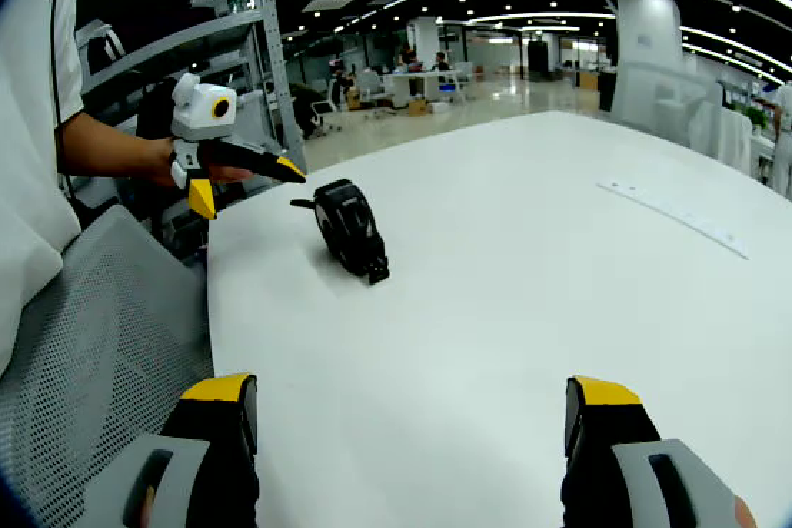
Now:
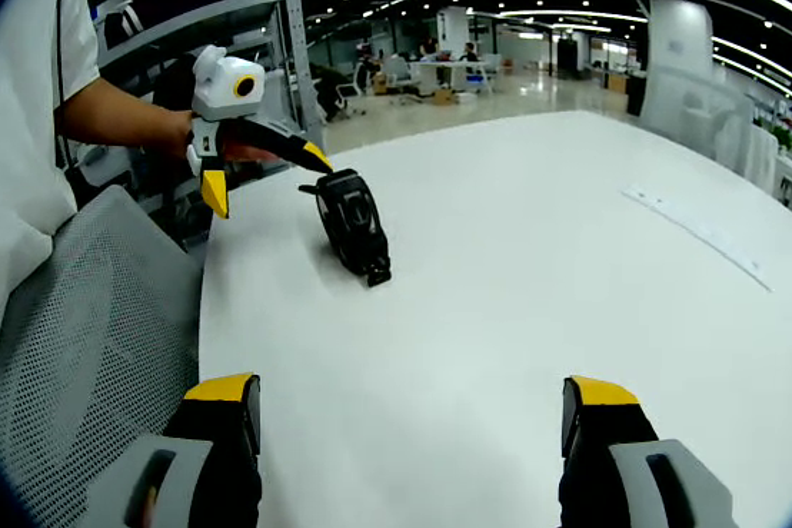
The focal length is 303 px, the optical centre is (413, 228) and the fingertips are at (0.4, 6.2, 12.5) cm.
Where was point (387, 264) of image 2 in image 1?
[386, 263]
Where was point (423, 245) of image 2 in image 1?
[417, 248]
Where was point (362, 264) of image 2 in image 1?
[362, 264]
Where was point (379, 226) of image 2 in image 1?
[375, 229]
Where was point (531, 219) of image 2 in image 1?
[514, 214]
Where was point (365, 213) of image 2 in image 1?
[363, 218]
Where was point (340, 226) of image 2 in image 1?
[340, 231]
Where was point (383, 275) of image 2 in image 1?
[383, 273]
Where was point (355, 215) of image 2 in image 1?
[354, 219]
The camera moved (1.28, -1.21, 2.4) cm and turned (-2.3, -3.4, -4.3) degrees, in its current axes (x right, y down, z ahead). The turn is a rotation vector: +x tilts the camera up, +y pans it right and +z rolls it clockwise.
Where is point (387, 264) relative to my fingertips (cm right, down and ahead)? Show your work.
Match in image 1: (386, 263)
Lens distortion: small
With the camera's turn undone = (386, 263) rotated by (2.3, 3.4, 4.3) degrees = (402, 249)
Shift in x = 402 − 387 = 15 px
Pixels from centre = 402 − 413 = -11 px
Depth = (focal length × move right − pixels from centre × move ahead) / shift = (303 × 1.28 − (-11) × 2.4) / 15 = (387.84 − (-26.4)) / 15 = 414.24 / 15 = 27.6 cm
Right of the camera = (x − centre x) × depth / focal length = (387 − 413) × 27.6 / 303 = -2.4 cm
Down from the camera = (y − centre y) × depth / focal length = (264 − 228) × 27.6 / 303 = 3.3 cm
Offset = (right, down, depth) − fingertips = (-2.4, 3.3, 27.6) − (0.4, 6.2, 12.5) = (-2.8, -2.9, 15.1) cm
If I closed now, would that point be between the fingertips? no
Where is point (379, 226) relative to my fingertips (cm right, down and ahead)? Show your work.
Match in image 1: (375, 229)
Lens distortion: small
With the camera's turn undone = (375, 229) rotated by (2.3, 3.4, 4.3) degrees = (394, 215)
Shift in x = 394 − 379 = 15 px
Pixels from centre = 394 − 413 = -19 px
Depth = (focal length × move right − pixels from centre × move ahead) / shift = (303 × 1.28 − (-19) × 2.4) / 15 = (387.84 − (-45.6)) / 15 = 433.44 / 15 = 28.9 cm
Right of the camera = (x − centre x) × depth / focal length = (379 − 413) × 28.9 / 303 = -3.2 cm
Down from the camera = (y − centre y) × depth / focal length = (226 − 228) × 28.9 / 303 = -0.2 cm
Offset = (right, down, depth) − fingertips = (-3.2, -0.2, 28.9) − (0.4, 6.2, 12.5) = (-3.6, -6.4, 16.4) cm
If I closed now, would that point be between the fingertips? no
